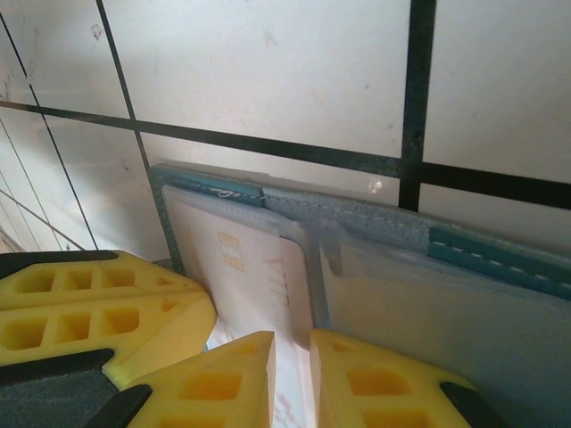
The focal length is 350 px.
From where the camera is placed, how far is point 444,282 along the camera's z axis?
0.214ft

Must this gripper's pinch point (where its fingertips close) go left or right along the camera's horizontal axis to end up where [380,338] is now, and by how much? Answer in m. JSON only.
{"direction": "right", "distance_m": 0.020}

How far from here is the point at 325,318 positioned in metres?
0.089

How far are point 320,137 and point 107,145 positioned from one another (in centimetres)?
11.0

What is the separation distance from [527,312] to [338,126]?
47 mm

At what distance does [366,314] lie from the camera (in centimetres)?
8.0

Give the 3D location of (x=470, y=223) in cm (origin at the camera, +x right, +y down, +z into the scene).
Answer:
(3.2, 0.1, 6.0)

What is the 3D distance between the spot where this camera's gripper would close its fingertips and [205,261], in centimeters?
4.3

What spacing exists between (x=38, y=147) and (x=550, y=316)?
25.9cm

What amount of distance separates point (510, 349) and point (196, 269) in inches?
3.77

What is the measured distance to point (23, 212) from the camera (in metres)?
0.346

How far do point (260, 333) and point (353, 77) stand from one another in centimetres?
6.1

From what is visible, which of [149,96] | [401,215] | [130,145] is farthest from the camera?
[130,145]

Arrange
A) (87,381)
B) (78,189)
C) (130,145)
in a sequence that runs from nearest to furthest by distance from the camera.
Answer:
1. (87,381)
2. (130,145)
3. (78,189)

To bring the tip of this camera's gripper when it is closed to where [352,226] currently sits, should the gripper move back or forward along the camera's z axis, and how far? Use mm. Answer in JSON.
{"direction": "back", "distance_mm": 18}

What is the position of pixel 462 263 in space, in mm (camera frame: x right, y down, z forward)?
(32, 8, 63)

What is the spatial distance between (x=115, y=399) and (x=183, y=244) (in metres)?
0.069

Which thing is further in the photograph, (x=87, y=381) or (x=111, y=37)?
(x=111, y=37)

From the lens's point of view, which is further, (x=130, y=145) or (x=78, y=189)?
(x=78, y=189)

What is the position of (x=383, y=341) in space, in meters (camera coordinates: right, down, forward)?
(0.022, 0.028, 0.079)

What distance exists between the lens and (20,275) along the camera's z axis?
0.110m

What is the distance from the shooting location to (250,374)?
0.067 meters

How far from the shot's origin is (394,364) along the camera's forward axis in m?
0.070

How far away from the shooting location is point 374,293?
7.6 cm

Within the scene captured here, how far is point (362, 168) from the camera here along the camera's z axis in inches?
2.76

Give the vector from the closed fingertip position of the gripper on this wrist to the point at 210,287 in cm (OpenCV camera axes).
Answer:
(-2.8, -1.0, 3.0)
